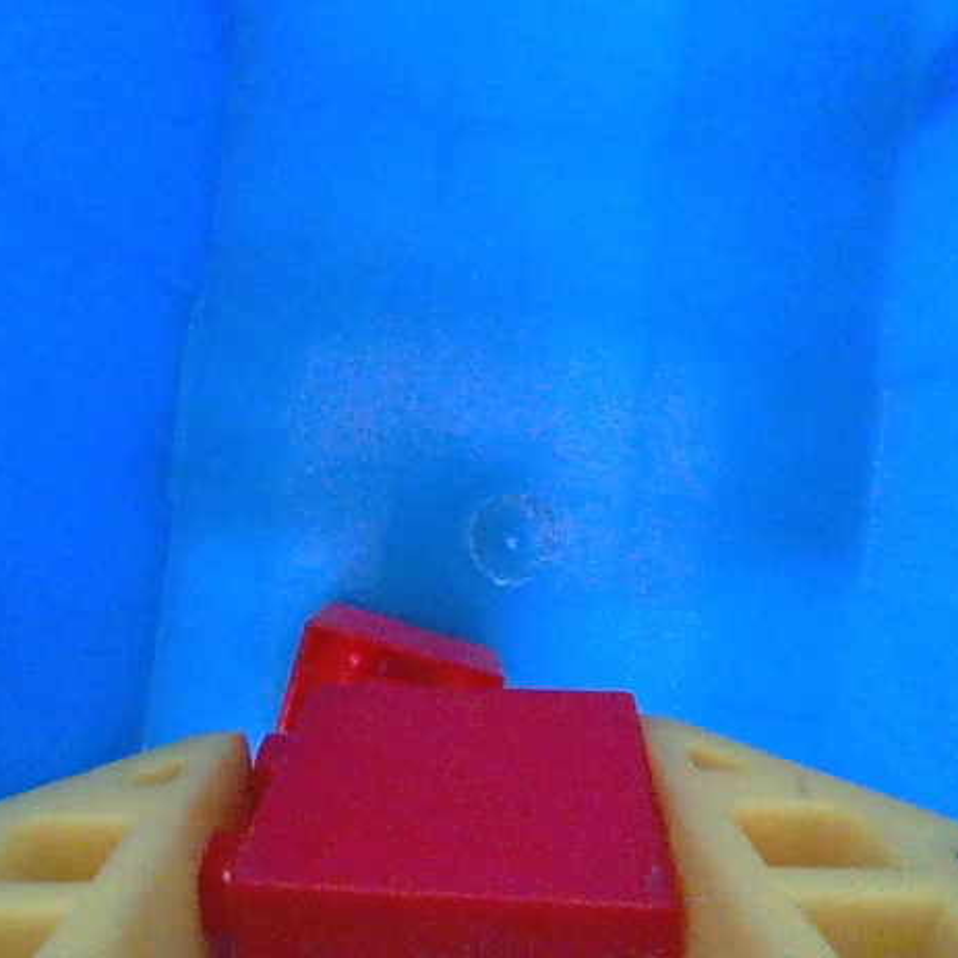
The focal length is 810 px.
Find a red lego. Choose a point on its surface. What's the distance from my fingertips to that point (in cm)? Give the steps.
Where the fingertips would meet: at (432, 768), depth ≈ 9.3 cm
Red lego: at (431, 822), depth ≈ 7.3 cm
Ahead = object depth - fingertip depth = 7.3 - 9.3 = -2.0 cm
Right of the fingertips ≈ 0.0 cm
Down from the fingertips ≈ -0.3 cm
Straight-line distance = √(ahead² + right² + down²) = √((-2.0)² + 0.0² + (-0.3)²) = 2.0 cm
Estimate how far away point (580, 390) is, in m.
0.15
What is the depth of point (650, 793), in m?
0.08
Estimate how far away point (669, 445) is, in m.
0.15
